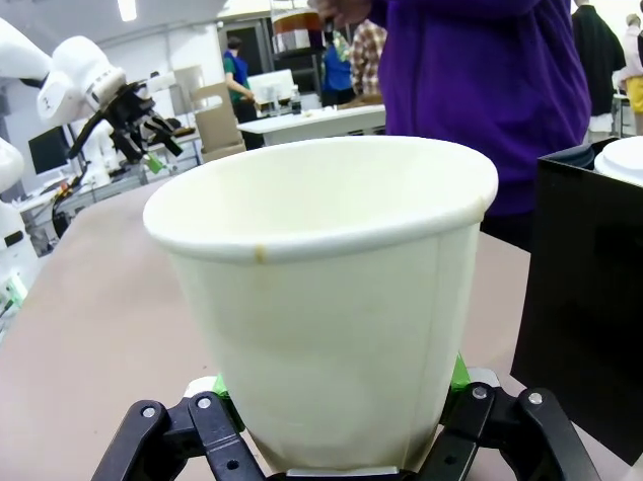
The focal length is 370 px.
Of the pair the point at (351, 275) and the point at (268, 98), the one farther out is the point at (268, 98).
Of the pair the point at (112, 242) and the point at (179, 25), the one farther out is the point at (179, 25).
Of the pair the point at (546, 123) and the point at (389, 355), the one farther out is the point at (546, 123).
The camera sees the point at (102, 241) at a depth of 60.9 cm.
